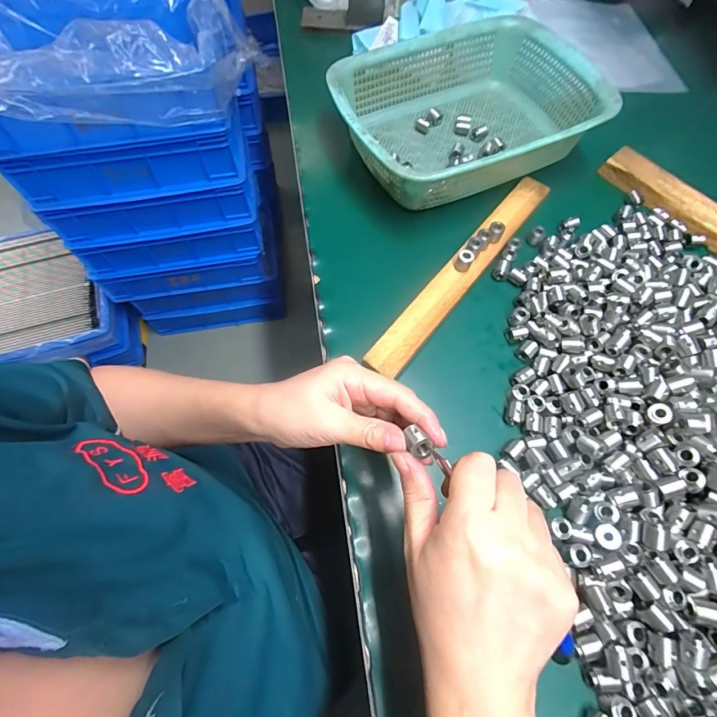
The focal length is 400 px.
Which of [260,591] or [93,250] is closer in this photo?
[260,591]

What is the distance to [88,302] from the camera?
1.028 meters

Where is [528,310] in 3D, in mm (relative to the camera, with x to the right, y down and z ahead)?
(168, -47, 392)

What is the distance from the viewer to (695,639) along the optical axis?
259 mm

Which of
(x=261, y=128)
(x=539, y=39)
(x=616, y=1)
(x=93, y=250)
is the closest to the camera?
(x=539, y=39)

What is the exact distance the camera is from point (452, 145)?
50.2 cm

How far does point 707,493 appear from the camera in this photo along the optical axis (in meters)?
0.302

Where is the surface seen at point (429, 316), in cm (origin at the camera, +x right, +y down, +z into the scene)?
(6.9, -4.1, 38.8)

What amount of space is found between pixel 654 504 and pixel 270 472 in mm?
385

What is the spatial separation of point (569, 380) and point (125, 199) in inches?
32.72

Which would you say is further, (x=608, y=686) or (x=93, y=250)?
(x=93, y=250)

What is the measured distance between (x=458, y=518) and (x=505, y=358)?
0.729ft

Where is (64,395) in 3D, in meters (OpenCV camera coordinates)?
(-0.197, 0.024, 0.265)

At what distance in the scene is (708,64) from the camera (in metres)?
0.699

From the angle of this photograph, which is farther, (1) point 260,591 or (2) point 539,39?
(2) point 539,39

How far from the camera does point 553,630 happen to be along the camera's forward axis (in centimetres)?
19.1

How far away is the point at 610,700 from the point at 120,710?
297 millimetres

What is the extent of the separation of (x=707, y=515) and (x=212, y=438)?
375 mm

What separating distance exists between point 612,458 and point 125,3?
1028 mm

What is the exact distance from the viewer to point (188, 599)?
0.214 m

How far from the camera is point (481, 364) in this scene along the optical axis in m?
0.386

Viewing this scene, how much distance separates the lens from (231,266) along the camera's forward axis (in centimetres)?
99.9

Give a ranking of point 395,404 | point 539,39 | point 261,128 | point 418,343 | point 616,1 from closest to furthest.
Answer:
point 395,404, point 418,343, point 539,39, point 616,1, point 261,128
